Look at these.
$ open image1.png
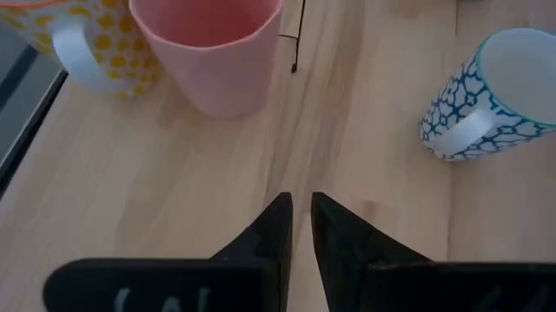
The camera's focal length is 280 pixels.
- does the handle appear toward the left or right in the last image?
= right
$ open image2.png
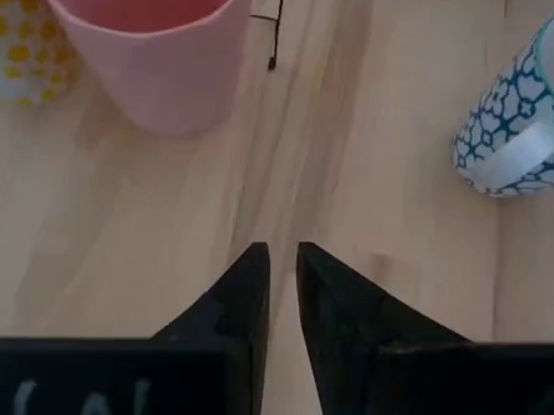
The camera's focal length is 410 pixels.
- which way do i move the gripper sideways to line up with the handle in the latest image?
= right
